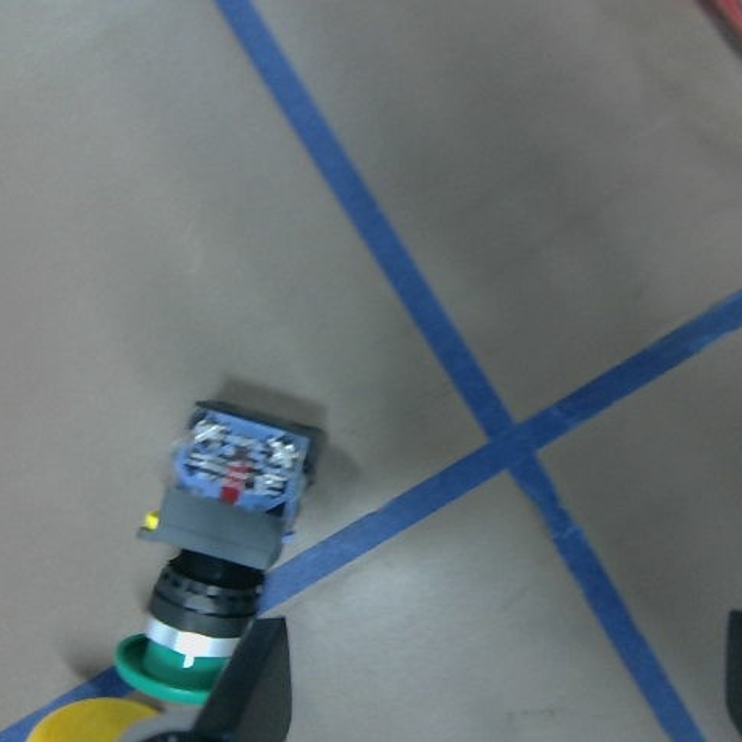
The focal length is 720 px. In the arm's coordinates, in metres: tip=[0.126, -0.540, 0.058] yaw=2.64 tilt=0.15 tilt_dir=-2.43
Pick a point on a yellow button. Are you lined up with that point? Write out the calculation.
Yellow button: pixel (99, 719)
Going straight down, the gripper lands at: (476, 560)
Offset right in the picture ~ -0.110 m
Offset up in the picture ~ -0.039 m
Picture right, in the arm's axes = (cos(yaw), sin(yaw)) = (cos(2.64), sin(2.64)) = (-0.877, 0.481)
Picture up, in the arm's axes = (-sin(yaw), cos(yaw)) = (-0.481, -0.877)
Move = offset right * picture right + offset up * picture up = -0.110 * (-0.877, 0.481) + (-0.039) * (-0.481, -0.877) = (0.115, -0.019) m
Goal = tip + move = (0.126, -0.540) + (0.115, -0.019) = (0.241, -0.559) m
Distance to move = sqrt(0.115**2 + (-0.019)**2) = 0.117 m
Lined up (within 0.02 m)? 0.117 >= 0.02, so no
